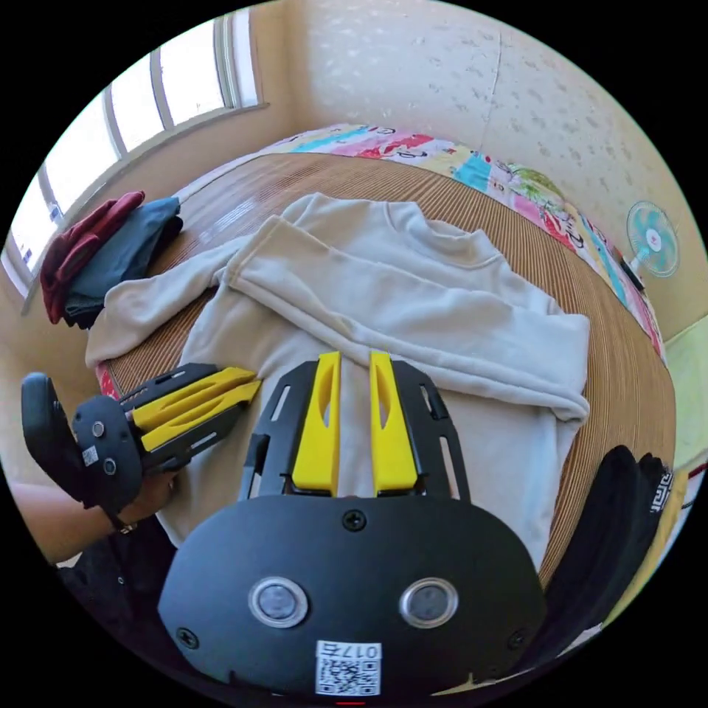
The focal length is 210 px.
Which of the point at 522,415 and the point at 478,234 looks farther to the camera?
the point at 478,234

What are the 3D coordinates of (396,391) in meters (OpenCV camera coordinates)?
(0.019, 0.013, 0.093)

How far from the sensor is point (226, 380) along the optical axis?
167mm

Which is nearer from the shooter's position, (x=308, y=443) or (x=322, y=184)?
(x=308, y=443)

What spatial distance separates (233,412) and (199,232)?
42.5 cm

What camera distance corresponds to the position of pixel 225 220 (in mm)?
329

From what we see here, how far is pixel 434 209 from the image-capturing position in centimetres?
32.9

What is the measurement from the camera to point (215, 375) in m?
0.167

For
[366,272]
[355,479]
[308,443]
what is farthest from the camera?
[366,272]

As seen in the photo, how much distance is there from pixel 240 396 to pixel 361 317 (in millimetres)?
141

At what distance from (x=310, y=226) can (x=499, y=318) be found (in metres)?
0.276

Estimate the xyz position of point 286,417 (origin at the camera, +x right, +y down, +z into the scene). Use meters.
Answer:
(-0.028, 0.023, 0.081)

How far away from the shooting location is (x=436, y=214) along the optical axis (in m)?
0.319

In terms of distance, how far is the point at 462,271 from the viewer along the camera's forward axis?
0.806ft

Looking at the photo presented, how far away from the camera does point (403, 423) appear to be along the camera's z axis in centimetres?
7.9

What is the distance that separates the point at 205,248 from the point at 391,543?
457mm

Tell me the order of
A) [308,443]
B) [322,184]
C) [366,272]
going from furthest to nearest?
[322,184] → [366,272] → [308,443]

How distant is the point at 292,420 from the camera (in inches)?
3.15

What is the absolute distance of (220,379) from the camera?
0.541ft

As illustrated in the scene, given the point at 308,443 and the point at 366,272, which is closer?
the point at 308,443

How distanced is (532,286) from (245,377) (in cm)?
41.2

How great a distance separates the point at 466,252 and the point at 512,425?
23.7 cm

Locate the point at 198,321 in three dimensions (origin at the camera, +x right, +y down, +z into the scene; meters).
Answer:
(-0.172, -0.044, 0.188)
